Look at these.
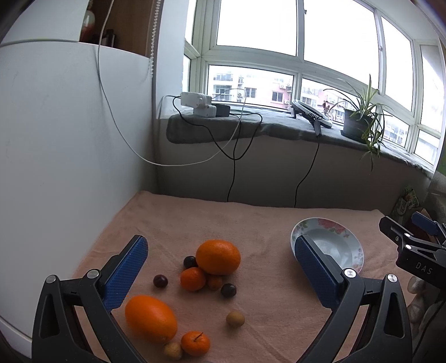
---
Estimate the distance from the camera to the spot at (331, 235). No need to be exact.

0.34 metres.

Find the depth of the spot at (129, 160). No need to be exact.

0.41 metres.

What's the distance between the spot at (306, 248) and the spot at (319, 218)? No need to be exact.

0.33 metres.

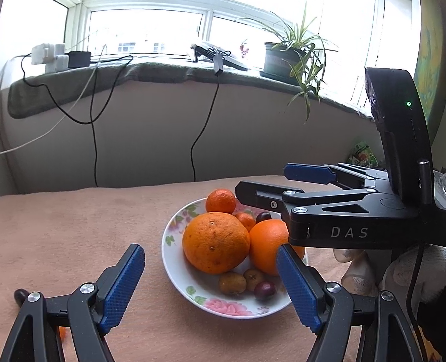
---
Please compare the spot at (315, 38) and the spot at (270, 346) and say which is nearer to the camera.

The spot at (270, 346).

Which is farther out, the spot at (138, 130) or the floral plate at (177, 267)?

The spot at (138, 130).

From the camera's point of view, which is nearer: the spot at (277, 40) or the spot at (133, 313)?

The spot at (133, 313).

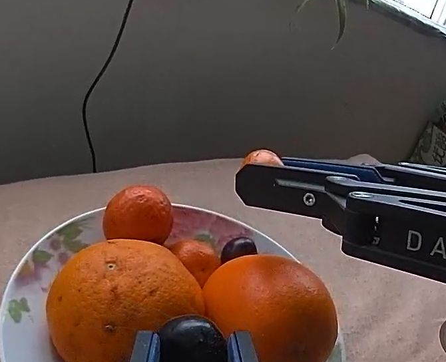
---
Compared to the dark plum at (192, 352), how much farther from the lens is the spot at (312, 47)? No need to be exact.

0.42 metres.

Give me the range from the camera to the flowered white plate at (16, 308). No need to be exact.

0.17 metres.

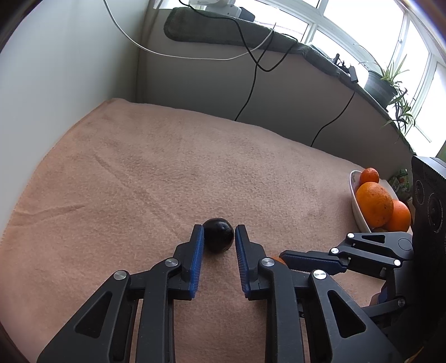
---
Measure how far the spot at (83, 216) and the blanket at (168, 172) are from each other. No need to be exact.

0.09 metres.

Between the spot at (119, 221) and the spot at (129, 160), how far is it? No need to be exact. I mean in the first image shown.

0.16 metres.

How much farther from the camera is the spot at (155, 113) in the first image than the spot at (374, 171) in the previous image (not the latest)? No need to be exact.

0.32 metres.

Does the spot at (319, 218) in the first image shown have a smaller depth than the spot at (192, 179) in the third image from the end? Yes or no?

Yes.

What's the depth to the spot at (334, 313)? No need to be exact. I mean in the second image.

0.06 metres.

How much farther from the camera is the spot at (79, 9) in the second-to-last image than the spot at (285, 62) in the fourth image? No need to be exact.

0.08 metres.

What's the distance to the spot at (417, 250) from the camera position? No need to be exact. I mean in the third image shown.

0.10 metres.

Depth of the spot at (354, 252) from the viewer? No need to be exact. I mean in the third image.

0.12 metres.

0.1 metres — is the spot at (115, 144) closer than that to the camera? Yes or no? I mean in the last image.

No.

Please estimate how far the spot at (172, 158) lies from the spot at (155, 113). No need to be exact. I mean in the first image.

0.16 metres.

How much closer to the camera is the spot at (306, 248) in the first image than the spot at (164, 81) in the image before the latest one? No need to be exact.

0.37 metres.

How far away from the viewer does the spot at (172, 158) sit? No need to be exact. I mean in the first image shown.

0.56 metres.

